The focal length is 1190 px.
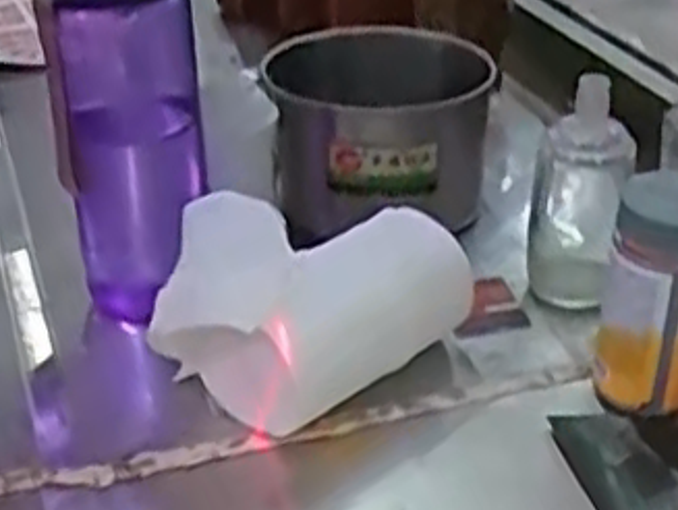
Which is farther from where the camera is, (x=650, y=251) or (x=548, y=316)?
(x=548, y=316)

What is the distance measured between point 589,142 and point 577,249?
89 mm

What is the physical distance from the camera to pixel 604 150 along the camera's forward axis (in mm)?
611

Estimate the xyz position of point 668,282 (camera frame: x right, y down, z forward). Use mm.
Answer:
(146, 12, 518)

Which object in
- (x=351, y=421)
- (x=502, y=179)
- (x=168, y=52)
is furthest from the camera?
(x=502, y=179)

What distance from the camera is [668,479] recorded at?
50.7 cm

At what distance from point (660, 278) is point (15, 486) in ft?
0.96

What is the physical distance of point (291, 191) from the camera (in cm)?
73.8

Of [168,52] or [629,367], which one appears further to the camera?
[168,52]

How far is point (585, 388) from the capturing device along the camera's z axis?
1.932ft

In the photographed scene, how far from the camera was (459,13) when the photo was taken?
35.42 inches

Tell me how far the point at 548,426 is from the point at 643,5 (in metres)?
0.58

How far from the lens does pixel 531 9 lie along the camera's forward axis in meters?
0.99

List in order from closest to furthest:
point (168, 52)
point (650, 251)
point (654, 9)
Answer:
point (650, 251)
point (168, 52)
point (654, 9)

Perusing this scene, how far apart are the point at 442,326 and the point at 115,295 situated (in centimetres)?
17.6

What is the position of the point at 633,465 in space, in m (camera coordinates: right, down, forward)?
(0.131, 0.094, 0.519)

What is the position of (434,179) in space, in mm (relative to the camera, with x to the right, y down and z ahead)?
(56, -44, 694)

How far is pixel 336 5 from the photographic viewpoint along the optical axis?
1.03 m

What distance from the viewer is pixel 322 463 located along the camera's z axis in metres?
0.54

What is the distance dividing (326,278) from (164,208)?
0.13 metres

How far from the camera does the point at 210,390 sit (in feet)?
1.96

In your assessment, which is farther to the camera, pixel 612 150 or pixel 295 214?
pixel 295 214

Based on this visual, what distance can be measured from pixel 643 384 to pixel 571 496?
2.93 inches
